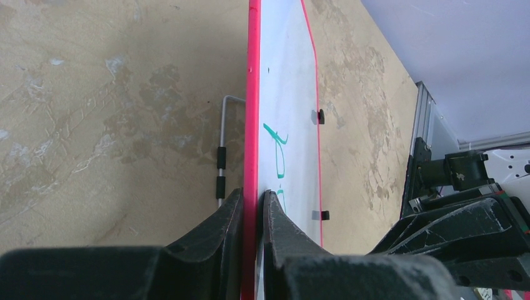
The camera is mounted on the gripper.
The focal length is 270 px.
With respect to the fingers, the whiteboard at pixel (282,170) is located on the right.
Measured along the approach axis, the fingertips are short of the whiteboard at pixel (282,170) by 1.4 in.
